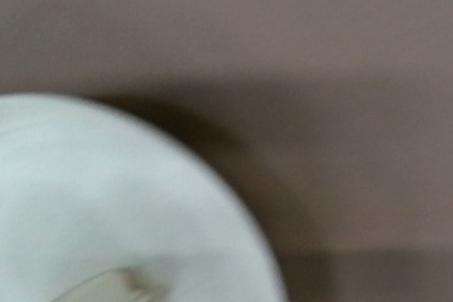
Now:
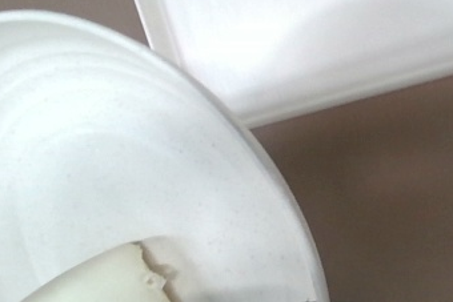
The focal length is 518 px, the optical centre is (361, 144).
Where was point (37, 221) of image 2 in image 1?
out of view
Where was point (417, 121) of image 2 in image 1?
out of view
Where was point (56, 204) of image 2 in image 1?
out of view
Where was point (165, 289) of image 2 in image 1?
out of view
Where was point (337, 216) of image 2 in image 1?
out of view
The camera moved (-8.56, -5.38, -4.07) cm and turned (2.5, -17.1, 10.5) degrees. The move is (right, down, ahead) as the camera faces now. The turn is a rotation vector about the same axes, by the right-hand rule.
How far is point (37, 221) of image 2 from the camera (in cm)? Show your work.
Match in image 1: out of view, so can't triangulate
Depth: about 19.2 cm
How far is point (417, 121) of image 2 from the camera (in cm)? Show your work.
Match in image 1: out of view, so can't triangulate
Depth: about 27.2 cm
